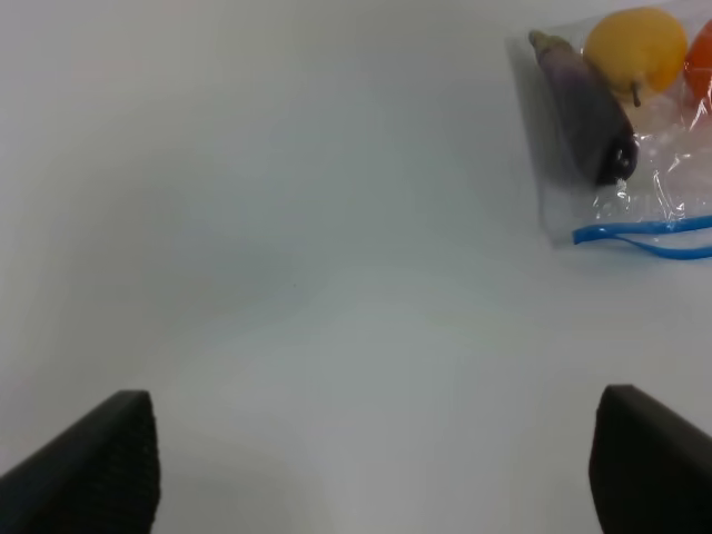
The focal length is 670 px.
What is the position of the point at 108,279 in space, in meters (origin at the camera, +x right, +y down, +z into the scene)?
(-0.160, 0.011, 0.443)

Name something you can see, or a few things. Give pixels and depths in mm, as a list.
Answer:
- dark purple eggplant [584,106]: 484 mm

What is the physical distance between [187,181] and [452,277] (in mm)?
206

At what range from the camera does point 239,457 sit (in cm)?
37.3

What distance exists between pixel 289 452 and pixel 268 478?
0.060 ft

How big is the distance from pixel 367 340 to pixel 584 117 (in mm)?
226

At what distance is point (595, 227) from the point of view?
0.481 meters

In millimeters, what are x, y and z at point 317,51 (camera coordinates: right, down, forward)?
(-32, -184, 592)

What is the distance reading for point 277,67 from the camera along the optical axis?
578mm

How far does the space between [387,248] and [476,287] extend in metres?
0.066

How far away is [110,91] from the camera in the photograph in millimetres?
556

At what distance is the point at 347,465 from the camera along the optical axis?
1.221 feet

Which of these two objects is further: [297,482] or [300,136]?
[300,136]

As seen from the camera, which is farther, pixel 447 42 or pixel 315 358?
pixel 447 42

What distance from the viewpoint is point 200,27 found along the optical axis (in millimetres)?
611

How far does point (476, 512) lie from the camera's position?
0.358 m

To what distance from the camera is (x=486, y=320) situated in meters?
0.432

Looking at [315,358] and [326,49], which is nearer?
[315,358]
